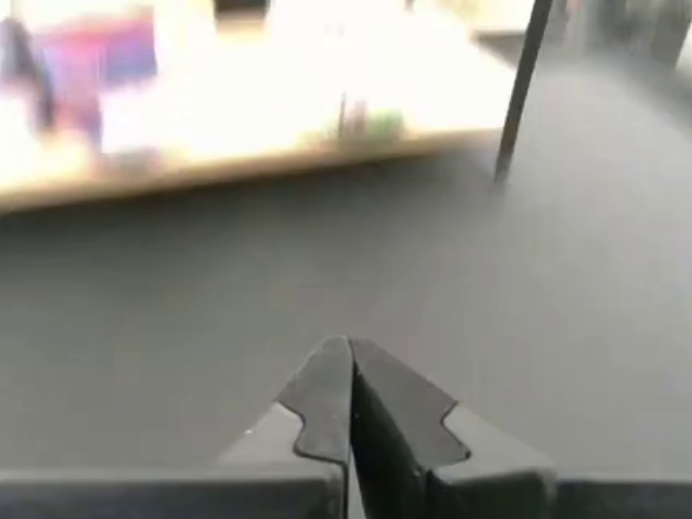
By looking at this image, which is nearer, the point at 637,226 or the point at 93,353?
the point at 93,353

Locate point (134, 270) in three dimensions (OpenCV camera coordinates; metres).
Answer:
(-0.114, 0.006, 0.276)

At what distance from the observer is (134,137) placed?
0.299m

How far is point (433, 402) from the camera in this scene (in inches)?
2.97

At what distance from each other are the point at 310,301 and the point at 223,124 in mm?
130

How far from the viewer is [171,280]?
0.891 ft

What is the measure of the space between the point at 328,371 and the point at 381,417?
0.014 metres

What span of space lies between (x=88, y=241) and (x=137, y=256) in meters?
0.034

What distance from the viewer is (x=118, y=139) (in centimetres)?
29.7

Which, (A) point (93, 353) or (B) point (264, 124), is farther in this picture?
(B) point (264, 124)

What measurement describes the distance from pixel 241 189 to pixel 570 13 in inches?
15.95

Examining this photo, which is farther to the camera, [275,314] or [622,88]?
[622,88]

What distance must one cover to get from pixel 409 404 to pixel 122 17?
0.937 feet

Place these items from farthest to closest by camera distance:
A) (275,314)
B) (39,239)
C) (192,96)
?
(192,96) > (39,239) > (275,314)

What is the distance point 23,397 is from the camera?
217 millimetres

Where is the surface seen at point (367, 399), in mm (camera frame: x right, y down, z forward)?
(3, 21, 82)

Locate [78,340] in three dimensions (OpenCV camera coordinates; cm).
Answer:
(-12.7, 3.9, 24.1)

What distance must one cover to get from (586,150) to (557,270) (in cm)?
12.4

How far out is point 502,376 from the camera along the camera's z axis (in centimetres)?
23.4

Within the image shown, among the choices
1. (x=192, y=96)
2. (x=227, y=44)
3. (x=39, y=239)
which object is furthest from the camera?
(x=227, y=44)

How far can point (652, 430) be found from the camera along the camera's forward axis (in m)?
0.217

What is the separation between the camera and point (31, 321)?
0.249 metres

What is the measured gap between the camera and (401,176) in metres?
0.342
